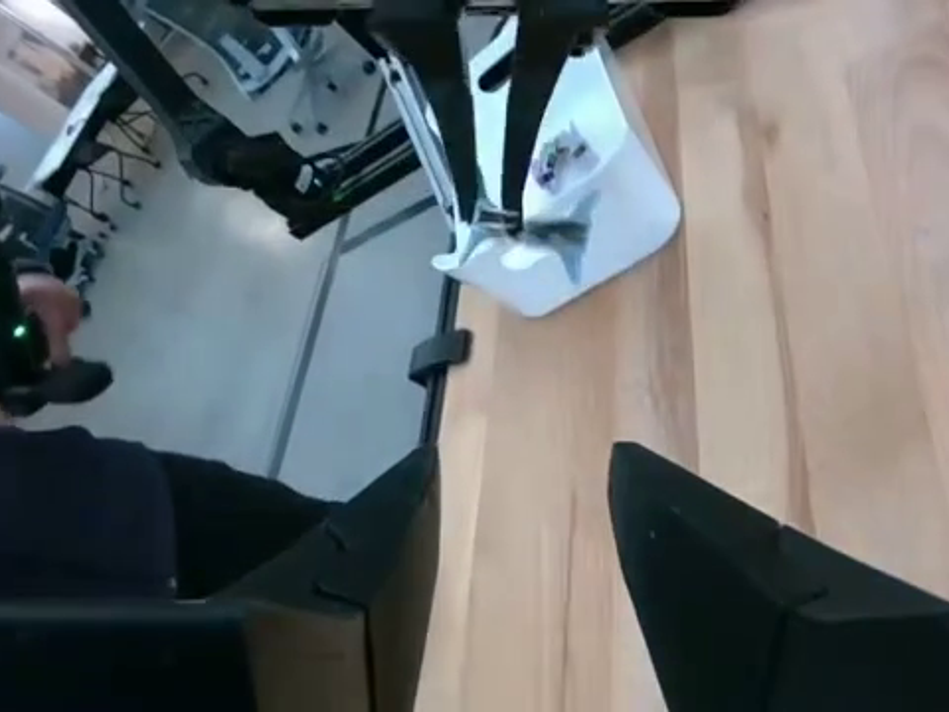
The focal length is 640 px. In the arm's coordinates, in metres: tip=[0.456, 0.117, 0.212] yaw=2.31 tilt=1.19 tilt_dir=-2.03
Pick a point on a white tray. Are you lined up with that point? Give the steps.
White tray: at (617, 220)
Where the gripper would land if lowered straight down: (879, 679)
Offset right in the image ≈ -0.031 m
Offset up in the image ≈ 0.230 m
Image right, in the arm's axes = (cos(yaw), sin(yaw)) = (cos(2.31), sin(2.31)) = (-0.674, 0.739)
Image up, in the arm's axes = (-sin(yaw), cos(yaw)) = (-0.739, -0.674)
Move = offset right × image right + offset up × image up = -0.031 × (-0.674, 0.739) + 0.230 × (-0.739, -0.674) = (-0.149, -0.178) m
New position = tip + move = (0.456, 0.117) + (-0.149, -0.178) = (0.307, -0.061) m
Distance to move = √((-0.149)² + (-0.178)²) = 0.232 m
Lined up (within 0.02 m)? 0.232 ≥ 0.02, so no
